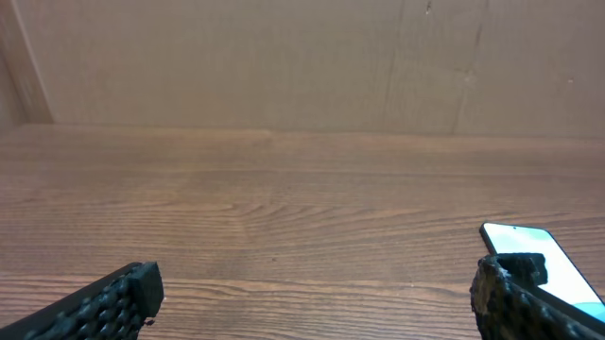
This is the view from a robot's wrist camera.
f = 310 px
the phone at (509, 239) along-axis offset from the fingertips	8.1 inches
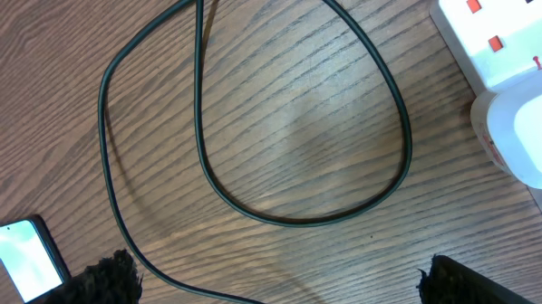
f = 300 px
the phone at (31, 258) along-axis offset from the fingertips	6.2 inches
